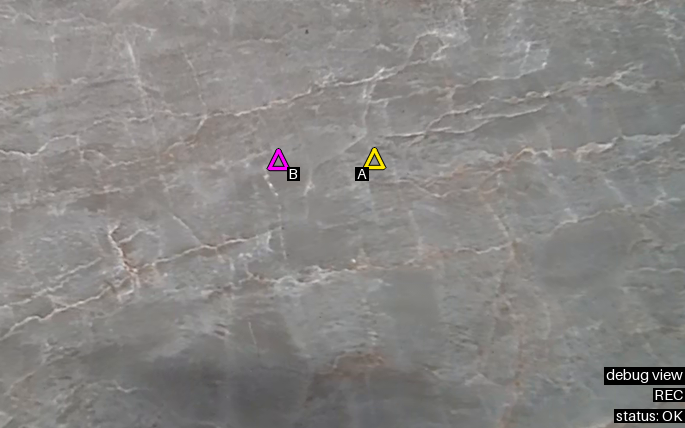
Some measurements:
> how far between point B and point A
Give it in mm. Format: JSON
{"answer_mm": 31}
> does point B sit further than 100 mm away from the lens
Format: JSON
{"answer": true}
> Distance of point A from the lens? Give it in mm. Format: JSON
{"answer_mm": 204}
